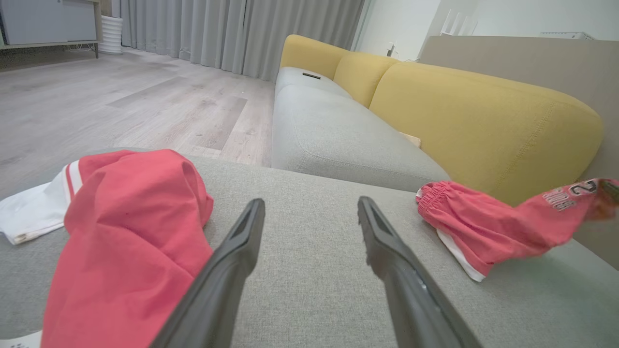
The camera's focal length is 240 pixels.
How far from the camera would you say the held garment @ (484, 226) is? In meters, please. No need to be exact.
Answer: The distance from the camera to the held garment @ (484, 226) is 0.29 m.
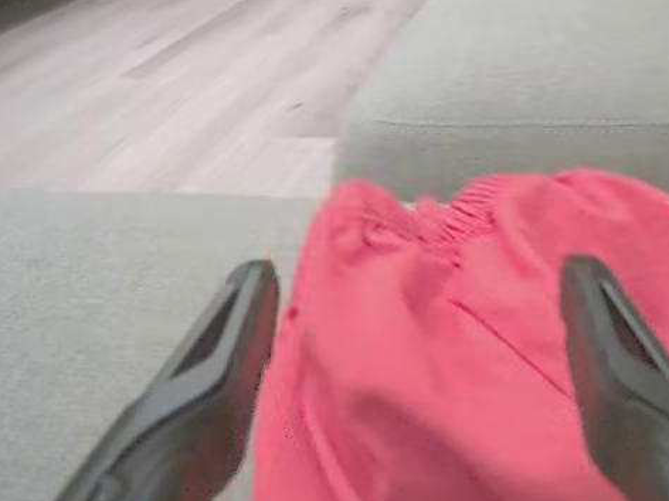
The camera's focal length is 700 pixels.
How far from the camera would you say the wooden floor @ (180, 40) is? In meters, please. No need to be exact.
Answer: The distance from the camera to the wooden floor @ (180, 40) is 2.04 m.
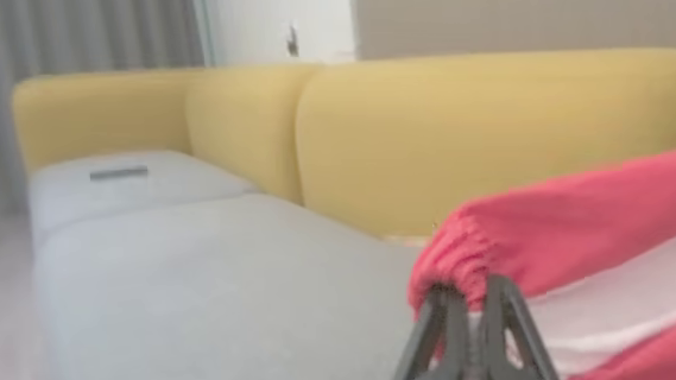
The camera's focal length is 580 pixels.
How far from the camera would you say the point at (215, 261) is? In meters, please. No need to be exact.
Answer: The distance from the camera to the point at (215, 261) is 1.01 m.
